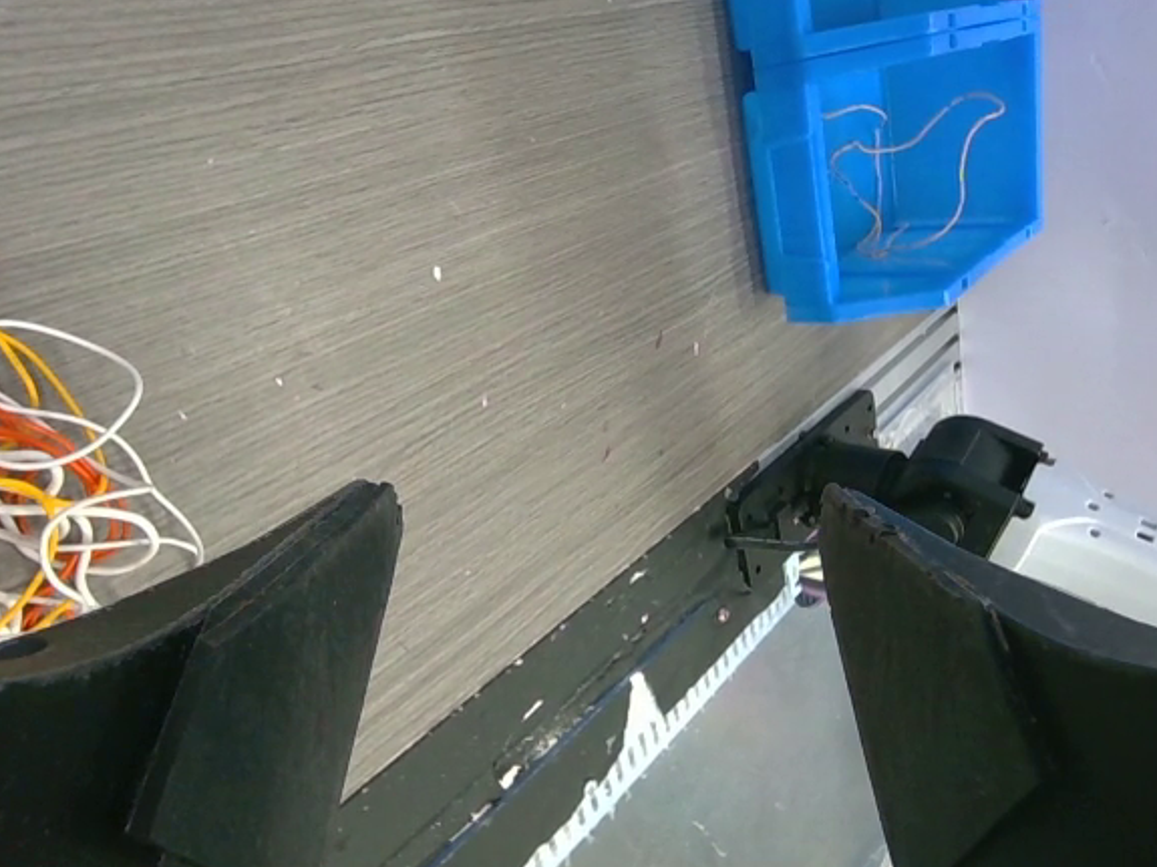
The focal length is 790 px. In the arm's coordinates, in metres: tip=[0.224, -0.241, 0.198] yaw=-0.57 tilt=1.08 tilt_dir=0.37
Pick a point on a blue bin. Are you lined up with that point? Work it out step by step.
Blue bin: pixel (834, 272)
Spot straight below the gripper: (217, 421)
Gap right in the picture ≈ 0.331 m
Gap up in the picture ≈ 0.066 m
Picture right, in the arm's axes = (cos(yaw), sin(yaw)) = (cos(-0.57), sin(-0.57)) = (0.842, -0.540)
Picture up, in the arm's axes = (-sin(yaw), cos(yaw)) = (0.540, 0.842)
Move = gap right × picture right + gap up × picture up = 0.331 × (0.842, -0.540) + 0.066 × (0.540, 0.842) = (0.314, -0.123) m
New position = tip + move = (0.224, -0.241) + (0.314, -0.123) = (0.538, -0.364) m
Distance to move = √(0.314² + (-0.123)²) = 0.337 m
Lined up (within 0.02 m)? 0.337 ≥ 0.02, so no
